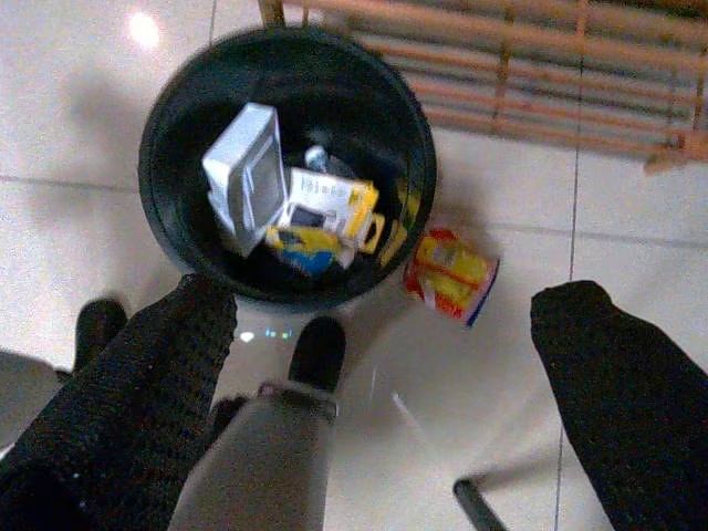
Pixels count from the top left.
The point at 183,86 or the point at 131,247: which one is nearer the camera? the point at 183,86
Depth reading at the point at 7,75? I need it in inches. 24 inches
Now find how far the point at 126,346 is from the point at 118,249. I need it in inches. 24 inches
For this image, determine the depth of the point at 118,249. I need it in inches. 24 inches
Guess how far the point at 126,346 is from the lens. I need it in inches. 3 inches
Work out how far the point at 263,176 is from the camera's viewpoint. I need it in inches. 20 inches
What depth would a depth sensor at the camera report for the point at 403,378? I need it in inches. 24 inches
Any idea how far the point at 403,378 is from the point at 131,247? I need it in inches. 16 inches
